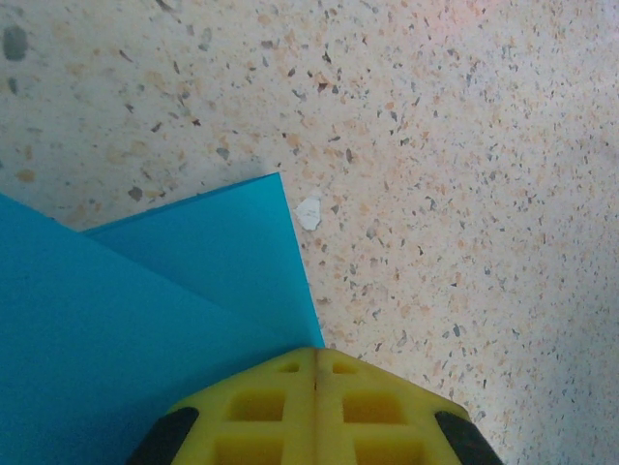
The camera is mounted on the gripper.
What is the Euclidean distance between the point at <363, 75> and the point at <280, 340>, in centimetres?
Answer: 7.3
If I'm looking through this camera, how far away is the point at <280, 340>, in centimetres?
Answer: 8.6
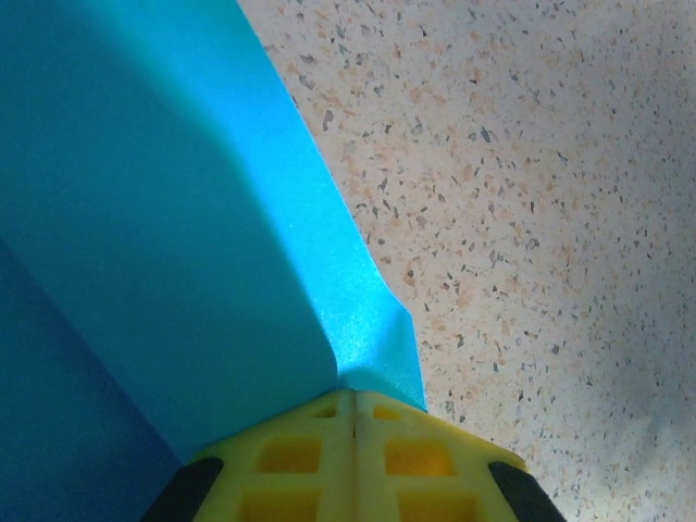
What is the Euclidean distance between the point at <663, 290> and the point at <243, 270>, in centimetres?
Answer: 19.4
If I'm looking through this camera, how far away is the point at <243, 270>, in centimetres?
Answer: 7.7
